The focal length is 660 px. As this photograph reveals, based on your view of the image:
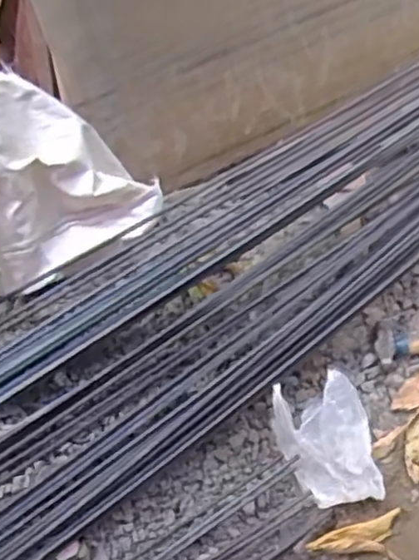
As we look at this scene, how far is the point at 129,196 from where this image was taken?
4.260 feet

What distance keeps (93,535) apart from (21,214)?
579 millimetres

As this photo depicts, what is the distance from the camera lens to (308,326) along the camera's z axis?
1.222m

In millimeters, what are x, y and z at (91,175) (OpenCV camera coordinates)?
(-210, -176, 1221)

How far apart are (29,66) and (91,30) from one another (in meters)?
0.175

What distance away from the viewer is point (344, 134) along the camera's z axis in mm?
1350

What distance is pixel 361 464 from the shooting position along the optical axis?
1.150 meters

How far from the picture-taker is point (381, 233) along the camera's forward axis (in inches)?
50.35

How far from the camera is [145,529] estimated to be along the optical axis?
3.643 ft

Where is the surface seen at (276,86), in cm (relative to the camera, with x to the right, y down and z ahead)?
(13.3, -37.5, 145.5)

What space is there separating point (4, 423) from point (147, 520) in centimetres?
30.4

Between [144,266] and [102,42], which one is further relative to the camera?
[102,42]

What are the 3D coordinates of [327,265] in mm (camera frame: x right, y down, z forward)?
(217, -18, 1260)

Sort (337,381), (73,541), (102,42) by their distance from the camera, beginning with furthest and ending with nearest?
(102,42), (337,381), (73,541)

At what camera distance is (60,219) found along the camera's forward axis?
49.53 inches

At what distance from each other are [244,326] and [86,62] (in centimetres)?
58.9

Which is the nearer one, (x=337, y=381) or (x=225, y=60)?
(x=337, y=381)

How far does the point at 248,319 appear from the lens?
1.218m

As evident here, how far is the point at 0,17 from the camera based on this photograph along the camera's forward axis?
1322 millimetres

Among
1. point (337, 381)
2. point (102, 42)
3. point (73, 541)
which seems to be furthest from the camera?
point (102, 42)

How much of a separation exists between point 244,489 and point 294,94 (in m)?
0.820

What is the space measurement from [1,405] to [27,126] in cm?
47.6

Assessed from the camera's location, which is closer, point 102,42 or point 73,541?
point 73,541
